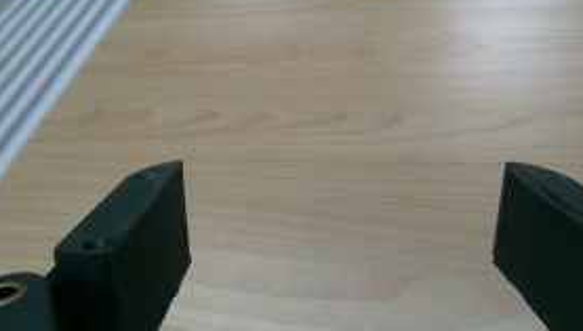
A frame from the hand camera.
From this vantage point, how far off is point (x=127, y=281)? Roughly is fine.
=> about 70 millimeters
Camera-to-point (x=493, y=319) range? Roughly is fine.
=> about 185 millimeters
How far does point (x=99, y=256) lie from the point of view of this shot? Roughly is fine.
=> about 65 millimeters
